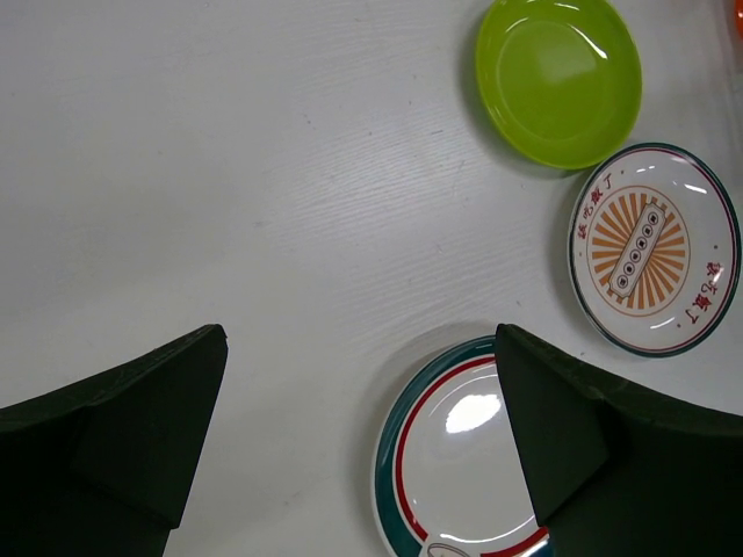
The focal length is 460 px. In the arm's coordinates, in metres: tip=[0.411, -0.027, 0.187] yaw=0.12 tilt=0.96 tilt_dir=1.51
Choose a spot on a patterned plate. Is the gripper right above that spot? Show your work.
Patterned plate: at (654, 244)
Where the gripper would land: (306, 320)
Gap right in the picture: about 0.296 m
Gap up in the picture: about 0.061 m
Picture right, in the arm's axes = (cos(yaw), sin(yaw)) = (cos(0.12), sin(0.12)) = (0.993, 0.120)
Picture up, in the arm's axes = (-sin(yaw), cos(yaw)) = (-0.120, 0.993)
Move = gap right * picture right + gap up * picture up = 0.296 * (0.993, 0.120) + 0.061 * (-0.120, 0.993) = (0.287, 0.096) m
New position = tip + move = (0.411, -0.027) + (0.287, 0.096) = (0.698, 0.069) m
Length of the move = sqrt(0.287^2 + 0.096^2) = 0.303 m
Lined up (within 0.02 m)? 0.303 >= 0.02, so no
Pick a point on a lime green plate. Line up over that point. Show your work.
Lime green plate: at (558, 63)
Where the gripper would land: (306, 320)
Gap right in the picture: about 0.202 m
Gap up in the picture: about 0.205 m
Picture right, in the arm's axes = (cos(yaw), sin(yaw)) = (cos(0.12), sin(0.12)) = (0.993, 0.120)
Picture up, in the arm's axes = (-sin(yaw), cos(yaw)) = (-0.120, 0.993)
Move = gap right * picture right + gap up * picture up = 0.202 * (0.993, 0.120) + 0.205 * (-0.120, 0.993) = (0.176, 0.228) m
New position = tip + move = (0.411, -0.027) + (0.176, 0.228) = (0.587, 0.201) m
Length of the move = sqrt(0.176^2 + 0.228^2) = 0.288 m
Already lined up (within 0.02 m)? 0.288 >= 0.02, so no
